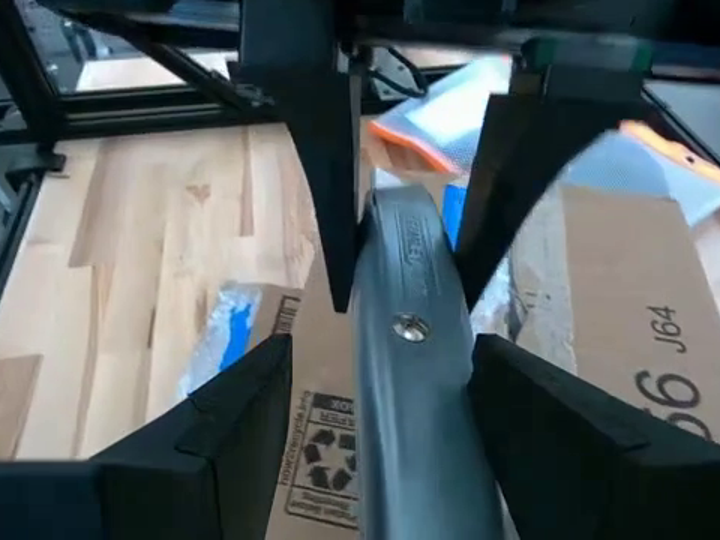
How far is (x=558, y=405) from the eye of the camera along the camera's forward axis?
72mm

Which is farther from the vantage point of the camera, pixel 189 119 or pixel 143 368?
pixel 189 119

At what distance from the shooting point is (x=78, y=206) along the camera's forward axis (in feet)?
1.613

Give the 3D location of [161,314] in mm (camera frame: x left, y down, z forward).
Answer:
(172, 38, 412)

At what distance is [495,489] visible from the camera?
0.092 m

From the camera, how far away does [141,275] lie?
17.22 inches

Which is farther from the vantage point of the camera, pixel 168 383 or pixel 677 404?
pixel 168 383

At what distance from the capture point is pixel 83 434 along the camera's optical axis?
1.121 ft

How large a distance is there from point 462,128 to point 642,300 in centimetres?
37.5

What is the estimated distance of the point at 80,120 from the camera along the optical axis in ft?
1.836

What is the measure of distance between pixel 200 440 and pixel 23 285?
0.464 m

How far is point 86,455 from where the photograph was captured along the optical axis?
0.333m

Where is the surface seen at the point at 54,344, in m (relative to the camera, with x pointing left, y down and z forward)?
(0.253, 0.062, 0.388)

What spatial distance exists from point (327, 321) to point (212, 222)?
289 millimetres

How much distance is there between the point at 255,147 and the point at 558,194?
0.375 m

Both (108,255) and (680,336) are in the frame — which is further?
(108,255)

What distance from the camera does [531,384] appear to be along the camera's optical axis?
0.079 m

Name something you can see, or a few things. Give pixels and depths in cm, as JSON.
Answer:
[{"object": "grey metal utility knife", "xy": [416, 345], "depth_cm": 11.3}]
